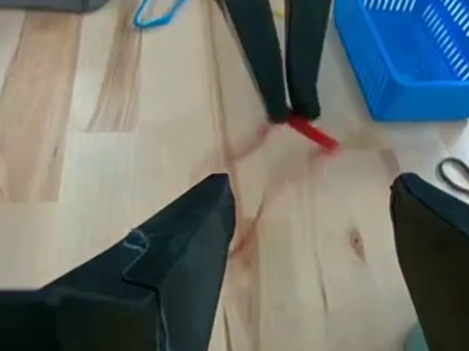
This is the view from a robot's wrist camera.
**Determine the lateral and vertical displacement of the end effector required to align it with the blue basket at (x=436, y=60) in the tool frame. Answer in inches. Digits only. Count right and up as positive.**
(+5.1, -1.4)

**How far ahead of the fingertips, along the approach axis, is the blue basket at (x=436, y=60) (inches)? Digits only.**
11.6

